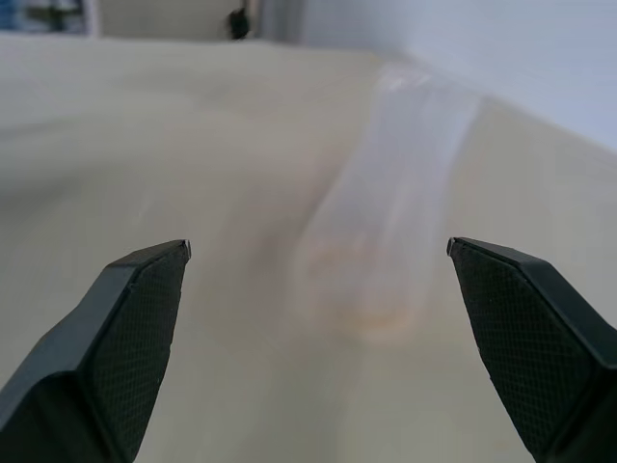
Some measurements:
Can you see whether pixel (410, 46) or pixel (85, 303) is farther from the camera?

pixel (410, 46)

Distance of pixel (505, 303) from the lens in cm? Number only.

7.6

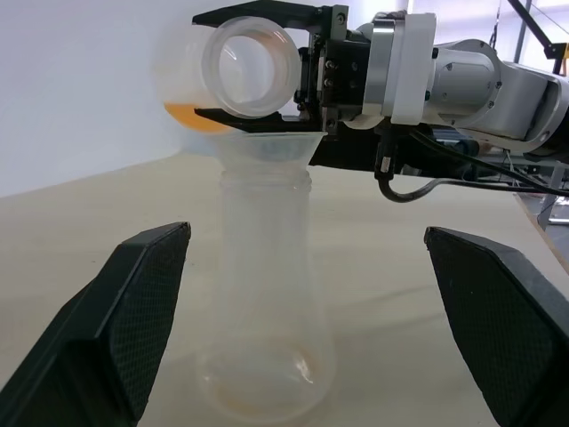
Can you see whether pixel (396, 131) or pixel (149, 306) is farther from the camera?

pixel (396, 131)

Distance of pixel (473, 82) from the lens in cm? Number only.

20.9

